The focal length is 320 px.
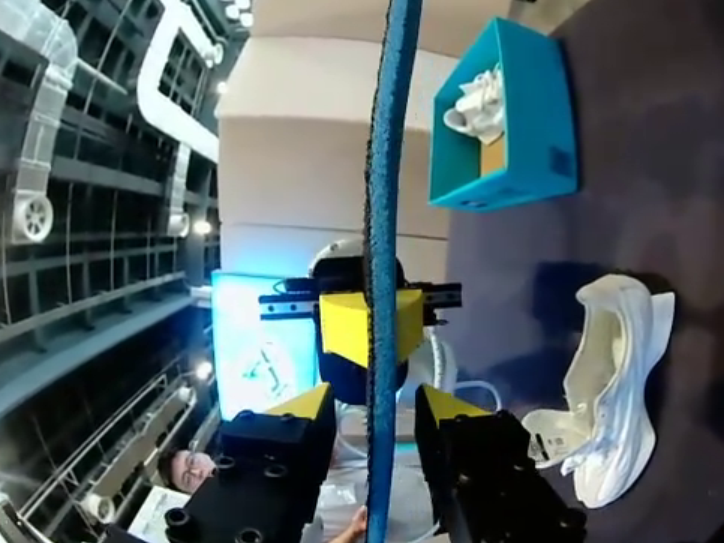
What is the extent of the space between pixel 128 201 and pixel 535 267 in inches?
245.37

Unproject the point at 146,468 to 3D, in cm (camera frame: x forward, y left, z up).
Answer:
(431.4, 440.8, -394.9)

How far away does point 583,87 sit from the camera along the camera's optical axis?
13.71 inches

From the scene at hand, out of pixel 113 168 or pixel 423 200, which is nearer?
pixel 423 200

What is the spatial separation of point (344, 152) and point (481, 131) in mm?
1188

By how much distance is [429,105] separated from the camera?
1.65 meters

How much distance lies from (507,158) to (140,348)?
6.73 meters

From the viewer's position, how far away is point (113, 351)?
4.15 metres

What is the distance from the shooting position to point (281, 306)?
20.6 cm

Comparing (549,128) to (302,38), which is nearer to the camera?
(549,128)

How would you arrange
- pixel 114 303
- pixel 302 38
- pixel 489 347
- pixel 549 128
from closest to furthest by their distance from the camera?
1. pixel 549 128
2. pixel 489 347
3. pixel 302 38
4. pixel 114 303

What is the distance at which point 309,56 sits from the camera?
1653 millimetres

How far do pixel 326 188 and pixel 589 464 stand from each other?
181.4 cm

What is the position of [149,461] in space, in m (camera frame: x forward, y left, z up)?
(4.471, 4.388, -3.838)

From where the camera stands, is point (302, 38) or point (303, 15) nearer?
point (303, 15)

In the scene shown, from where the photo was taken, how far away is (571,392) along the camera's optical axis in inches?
10.55

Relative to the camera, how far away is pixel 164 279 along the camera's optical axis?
5860mm

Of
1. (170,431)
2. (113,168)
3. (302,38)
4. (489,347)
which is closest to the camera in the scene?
(489,347)

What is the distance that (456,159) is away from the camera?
0.74m

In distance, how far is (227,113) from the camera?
1492 millimetres

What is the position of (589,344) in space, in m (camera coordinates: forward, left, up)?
(0.279, -0.253, -0.082)

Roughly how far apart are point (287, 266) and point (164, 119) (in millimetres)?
4108

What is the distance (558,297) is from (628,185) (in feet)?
0.72
